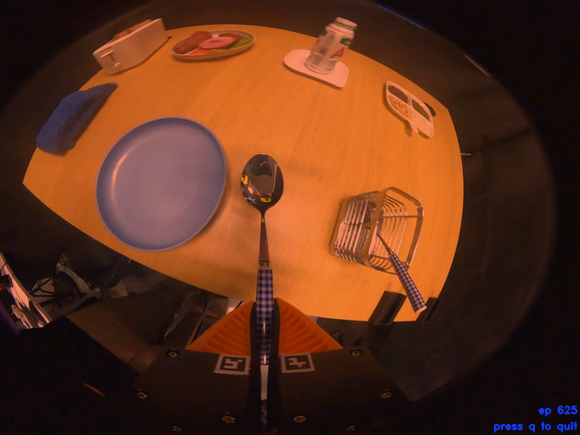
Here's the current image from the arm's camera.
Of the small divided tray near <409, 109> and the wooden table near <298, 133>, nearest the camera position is the wooden table.
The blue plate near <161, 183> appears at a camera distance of 23 centimeters.
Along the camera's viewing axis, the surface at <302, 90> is 30 centimeters out.
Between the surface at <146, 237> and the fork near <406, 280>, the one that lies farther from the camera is the surface at <146, 237>.
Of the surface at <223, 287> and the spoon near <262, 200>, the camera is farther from the surface at <223, 287>.
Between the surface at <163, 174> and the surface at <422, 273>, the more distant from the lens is the surface at <422, 273>.
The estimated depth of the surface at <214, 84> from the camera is 26 centimeters.
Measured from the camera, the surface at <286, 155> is 28 centimeters away.
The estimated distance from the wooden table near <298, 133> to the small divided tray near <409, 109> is 31 centimeters.
